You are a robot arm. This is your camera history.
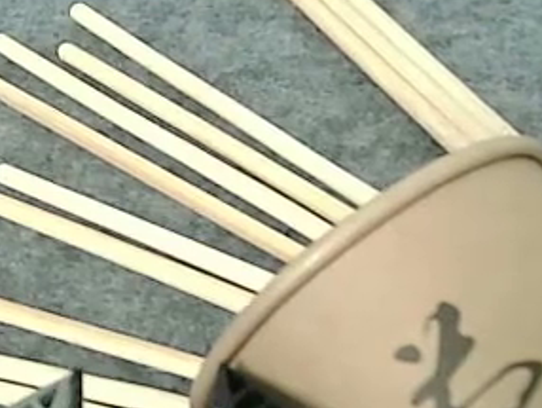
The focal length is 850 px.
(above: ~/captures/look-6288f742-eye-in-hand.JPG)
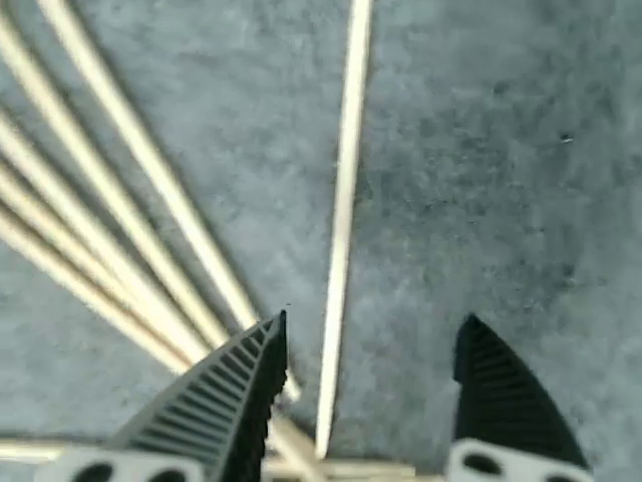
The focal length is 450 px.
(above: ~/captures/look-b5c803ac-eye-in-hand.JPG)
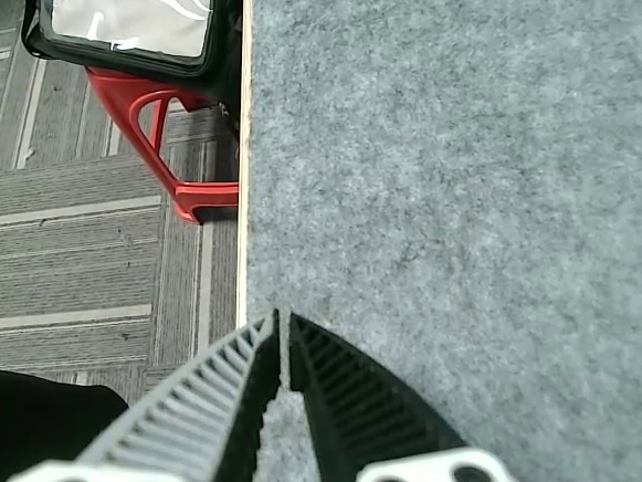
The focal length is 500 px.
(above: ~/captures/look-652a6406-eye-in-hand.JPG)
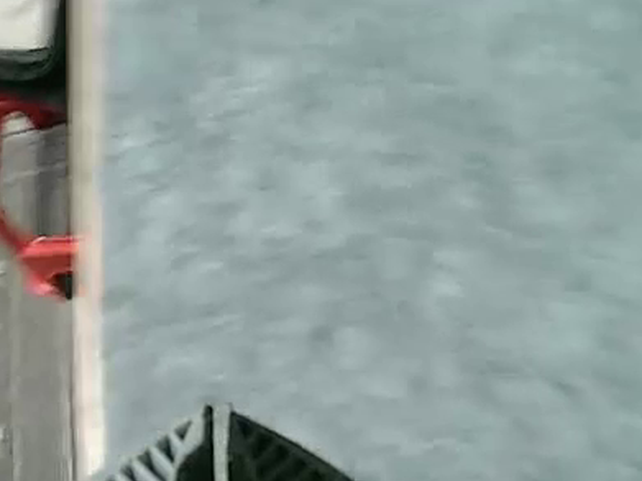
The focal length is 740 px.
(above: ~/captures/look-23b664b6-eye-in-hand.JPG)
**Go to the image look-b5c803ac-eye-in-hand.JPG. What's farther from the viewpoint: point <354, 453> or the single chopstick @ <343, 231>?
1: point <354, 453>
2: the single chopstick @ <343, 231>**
1: point <354, 453>

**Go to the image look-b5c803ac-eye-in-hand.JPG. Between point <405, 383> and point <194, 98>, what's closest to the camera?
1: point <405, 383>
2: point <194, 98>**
2: point <194, 98>

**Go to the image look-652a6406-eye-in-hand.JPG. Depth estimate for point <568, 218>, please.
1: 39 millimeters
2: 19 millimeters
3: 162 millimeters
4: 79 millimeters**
3: 162 millimeters

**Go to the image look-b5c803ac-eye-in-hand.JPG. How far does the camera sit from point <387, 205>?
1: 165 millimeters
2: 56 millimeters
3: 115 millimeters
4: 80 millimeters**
1: 165 millimeters

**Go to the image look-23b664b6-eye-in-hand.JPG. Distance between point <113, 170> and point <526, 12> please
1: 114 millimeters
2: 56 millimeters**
1: 114 millimeters

